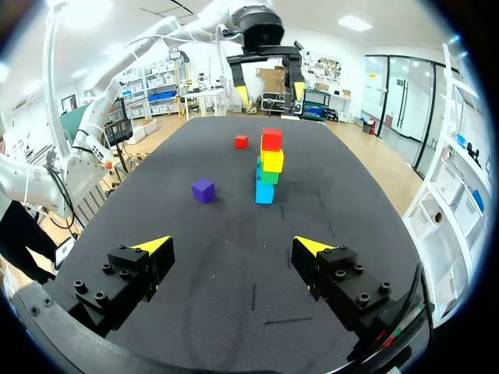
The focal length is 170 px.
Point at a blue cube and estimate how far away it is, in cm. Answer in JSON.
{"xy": [263, 196], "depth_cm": 28.7}
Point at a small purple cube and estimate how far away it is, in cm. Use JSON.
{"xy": [203, 188], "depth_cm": 28.2}
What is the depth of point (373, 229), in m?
0.223
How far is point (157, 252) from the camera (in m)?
0.075
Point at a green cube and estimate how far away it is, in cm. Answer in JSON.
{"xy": [267, 177], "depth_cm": 27.2}
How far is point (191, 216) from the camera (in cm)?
27.0
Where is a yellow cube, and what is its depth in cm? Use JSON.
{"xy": [274, 159], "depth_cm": 25.7}
